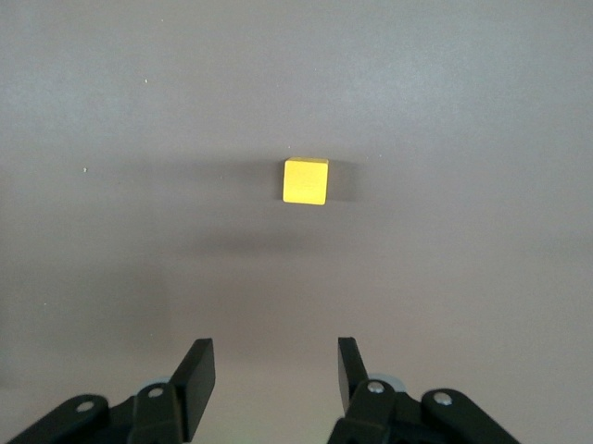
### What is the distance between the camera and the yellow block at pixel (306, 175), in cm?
About 41.9 centimeters

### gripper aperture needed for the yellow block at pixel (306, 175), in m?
About 0.050 meters

